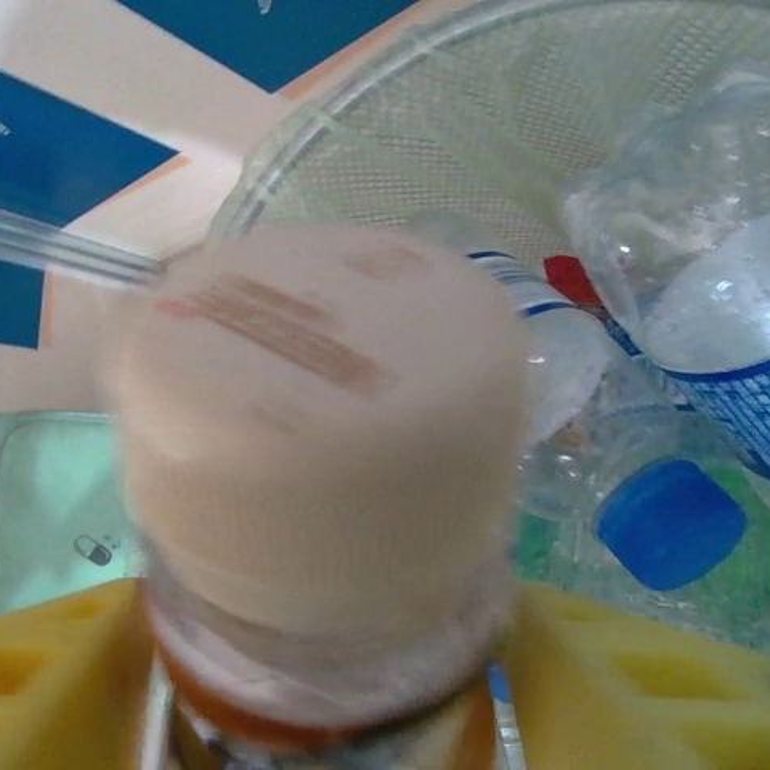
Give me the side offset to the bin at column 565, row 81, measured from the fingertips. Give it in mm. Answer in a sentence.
To line the gripper up with the bin at column 565, row 81, it needs to move 65mm right.
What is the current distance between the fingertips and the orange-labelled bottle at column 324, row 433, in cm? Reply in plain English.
Straight-line range from the fingertips to the orange-labelled bottle at column 324, row 433: 4.4cm.
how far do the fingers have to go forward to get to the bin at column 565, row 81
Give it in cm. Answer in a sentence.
In the gripper's forward direction, the gap from the tips to the bin at column 565, row 81 measures 12.4cm.
